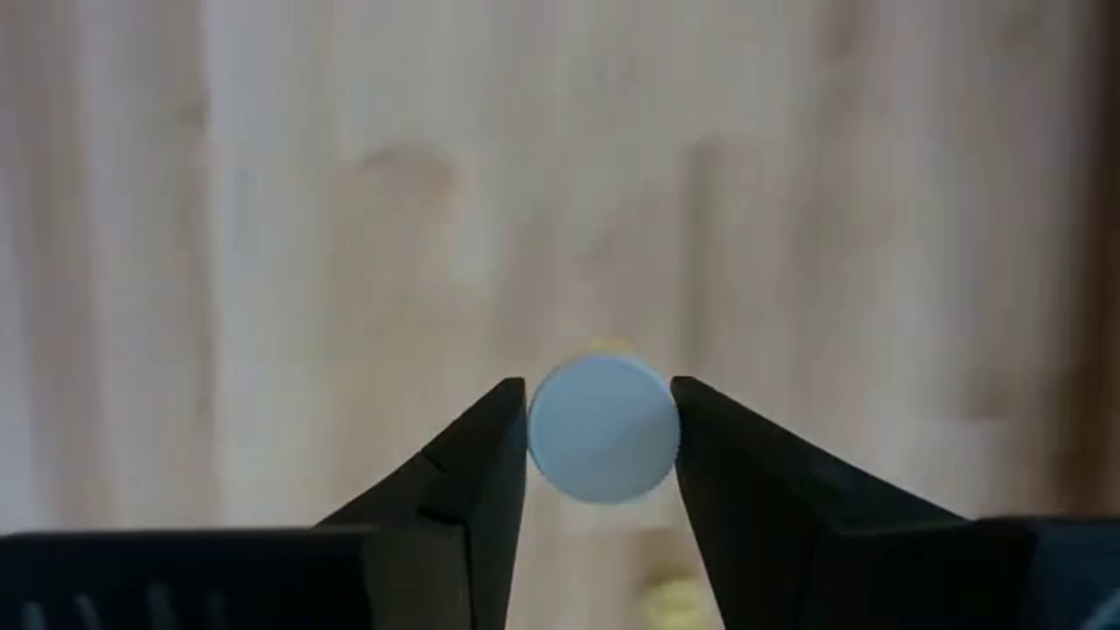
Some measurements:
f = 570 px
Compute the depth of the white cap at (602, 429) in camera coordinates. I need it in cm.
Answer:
About 9.7 centimeters.
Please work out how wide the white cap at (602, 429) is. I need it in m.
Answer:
Roughly 0.027 meters.
